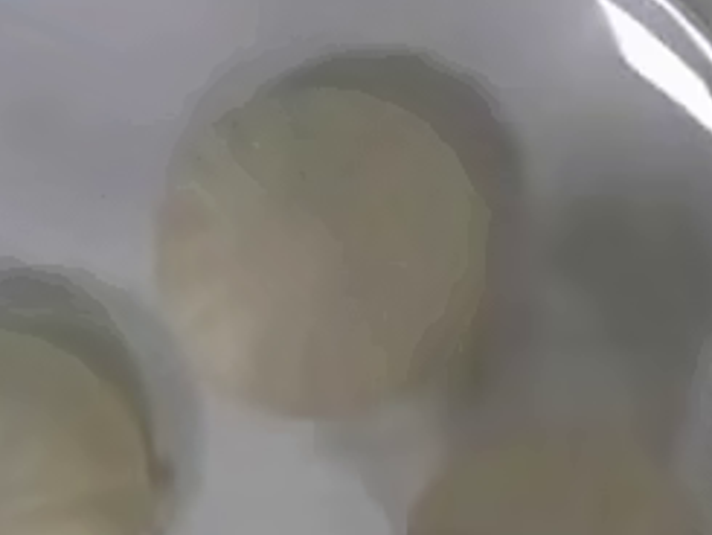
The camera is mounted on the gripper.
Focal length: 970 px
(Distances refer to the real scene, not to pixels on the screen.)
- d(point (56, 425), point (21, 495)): 18 mm.
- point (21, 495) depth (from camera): 227 mm.
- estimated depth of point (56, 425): 237 mm.
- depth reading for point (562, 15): 244 mm.
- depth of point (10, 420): 235 mm.
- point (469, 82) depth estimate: 250 mm.
